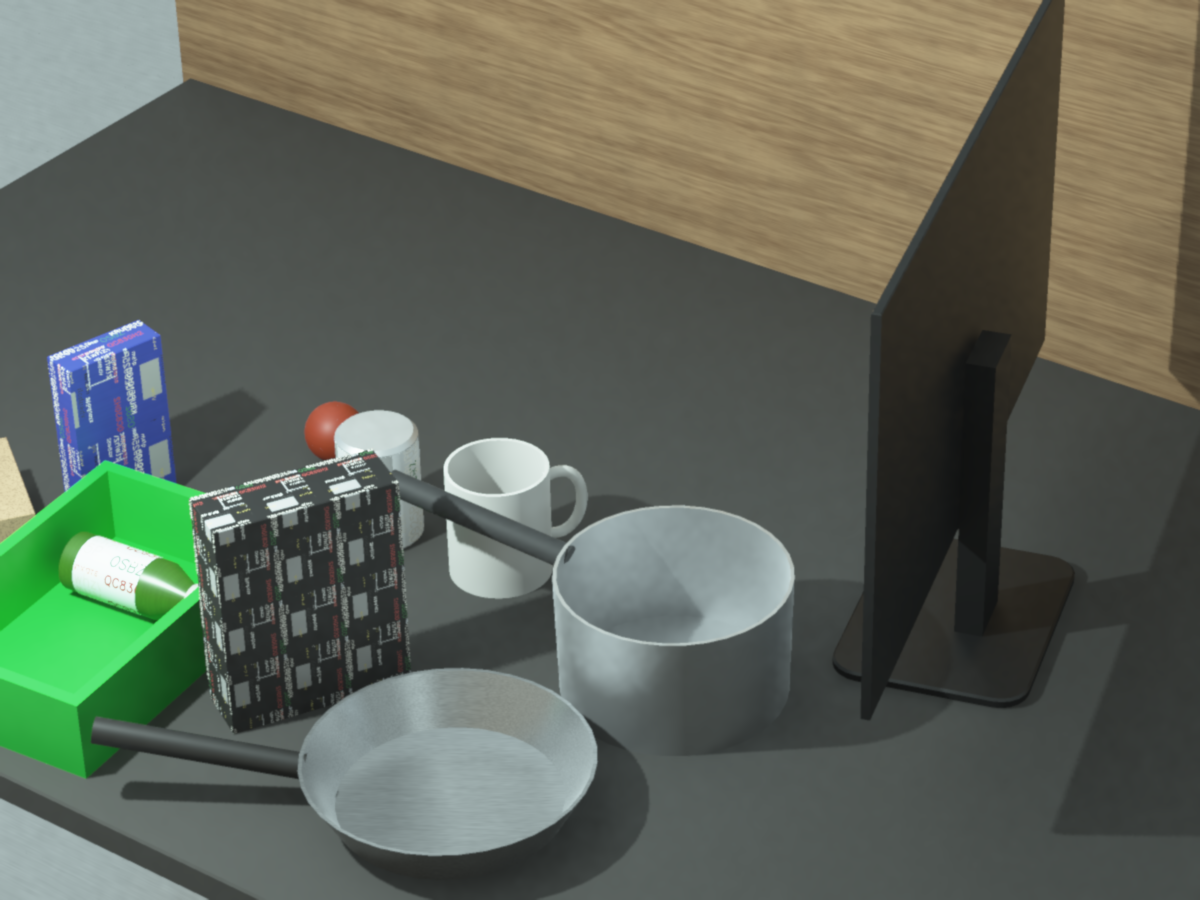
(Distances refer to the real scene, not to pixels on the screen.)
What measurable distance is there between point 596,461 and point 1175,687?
1.985 ft

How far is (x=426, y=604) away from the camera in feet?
9.74

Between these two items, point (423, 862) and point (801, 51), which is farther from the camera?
point (801, 51)

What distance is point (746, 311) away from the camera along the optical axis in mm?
3374

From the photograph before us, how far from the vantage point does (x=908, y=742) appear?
279.2cm

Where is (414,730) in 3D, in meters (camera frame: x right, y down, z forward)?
(-0.154, 0.232, 2.810)

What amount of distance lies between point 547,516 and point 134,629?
0.37 metres

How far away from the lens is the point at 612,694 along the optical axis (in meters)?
2.77

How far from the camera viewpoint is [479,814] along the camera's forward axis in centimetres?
272.0

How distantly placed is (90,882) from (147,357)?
3.503ft

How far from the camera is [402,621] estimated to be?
2.84 m

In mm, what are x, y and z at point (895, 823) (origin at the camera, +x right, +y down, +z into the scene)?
(236, 298, 2706)

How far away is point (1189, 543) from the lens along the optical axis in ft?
9.91

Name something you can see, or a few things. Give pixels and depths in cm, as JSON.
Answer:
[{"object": "monitor", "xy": [962, 414], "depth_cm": 278.5}, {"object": "bottle", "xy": [123, 576], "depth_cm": 293.2}]

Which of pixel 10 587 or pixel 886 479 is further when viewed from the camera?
pixel 10 587

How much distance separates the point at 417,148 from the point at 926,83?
2.221ft

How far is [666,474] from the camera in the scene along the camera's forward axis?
3.13 metres

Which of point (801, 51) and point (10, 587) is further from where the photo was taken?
point (801, 51)
